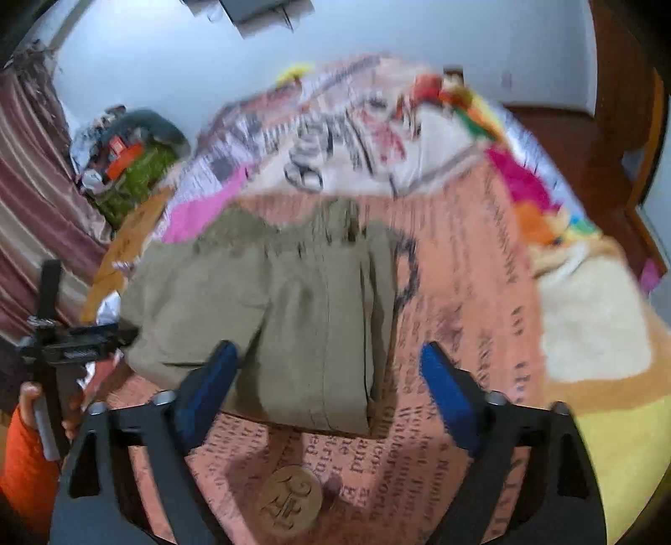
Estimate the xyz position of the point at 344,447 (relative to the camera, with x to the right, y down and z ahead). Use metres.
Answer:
(0.008, 0.087, 0.113)

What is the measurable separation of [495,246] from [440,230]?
6.5 centimetres

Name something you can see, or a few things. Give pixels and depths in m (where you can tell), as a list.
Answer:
- round wooden disc (289,499): 0.090 m
- pants (294,302)

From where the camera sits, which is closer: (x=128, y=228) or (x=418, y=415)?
(x=418, y=415)

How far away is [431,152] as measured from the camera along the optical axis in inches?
11.13

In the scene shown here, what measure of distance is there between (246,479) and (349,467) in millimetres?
54

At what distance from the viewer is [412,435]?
0.377 feet

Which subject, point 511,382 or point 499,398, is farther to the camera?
point 511,382

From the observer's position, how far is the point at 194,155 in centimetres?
67.4

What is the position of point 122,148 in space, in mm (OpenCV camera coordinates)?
(-1230, -780, 1036)

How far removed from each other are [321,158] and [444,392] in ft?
1.067

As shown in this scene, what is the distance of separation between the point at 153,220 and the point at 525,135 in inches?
36.81

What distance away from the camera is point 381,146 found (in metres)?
0.319

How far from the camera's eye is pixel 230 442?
0.119m

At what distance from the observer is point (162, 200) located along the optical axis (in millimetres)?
723

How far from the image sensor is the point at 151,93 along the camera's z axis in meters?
1.036

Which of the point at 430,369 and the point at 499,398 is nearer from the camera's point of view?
the point at 499,398

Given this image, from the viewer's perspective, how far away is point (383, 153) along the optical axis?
1.039ft
